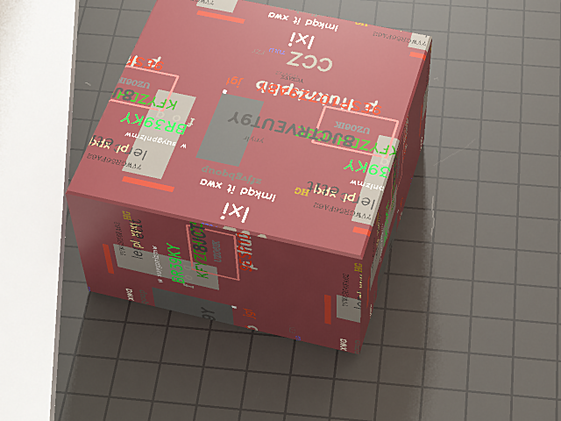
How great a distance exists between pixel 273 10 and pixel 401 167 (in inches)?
2.77

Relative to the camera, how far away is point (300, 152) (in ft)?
1.52

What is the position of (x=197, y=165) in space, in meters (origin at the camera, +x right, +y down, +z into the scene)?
(-0.026, -0.014, 0.460)

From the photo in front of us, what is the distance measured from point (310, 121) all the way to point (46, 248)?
4.08 inches

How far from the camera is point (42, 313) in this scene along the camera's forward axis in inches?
19.14

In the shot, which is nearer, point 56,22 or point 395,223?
point 395,223

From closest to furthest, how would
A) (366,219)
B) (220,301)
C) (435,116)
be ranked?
(366,219), (220,301), (435,116)

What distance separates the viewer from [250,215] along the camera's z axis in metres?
0.45

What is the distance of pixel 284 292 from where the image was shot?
46.5cm

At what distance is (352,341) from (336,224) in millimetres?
50

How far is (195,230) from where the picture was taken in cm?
45.2

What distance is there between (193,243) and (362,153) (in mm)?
60

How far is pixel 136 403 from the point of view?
47.4cm

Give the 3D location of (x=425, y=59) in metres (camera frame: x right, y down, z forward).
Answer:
(0.048, -0.050, 0.486)

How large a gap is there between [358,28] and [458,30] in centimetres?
8.7

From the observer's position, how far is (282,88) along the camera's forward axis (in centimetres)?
47.9

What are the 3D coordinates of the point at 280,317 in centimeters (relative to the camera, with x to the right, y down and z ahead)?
(0.0, 3.5, 47.8)

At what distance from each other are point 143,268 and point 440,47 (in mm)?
158

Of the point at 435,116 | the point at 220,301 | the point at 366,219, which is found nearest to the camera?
the point at 366,219

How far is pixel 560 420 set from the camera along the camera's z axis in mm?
466

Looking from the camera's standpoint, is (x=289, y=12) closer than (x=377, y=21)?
Yes

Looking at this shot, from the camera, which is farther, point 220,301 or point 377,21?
point 377,21

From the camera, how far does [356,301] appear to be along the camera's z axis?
0.46m
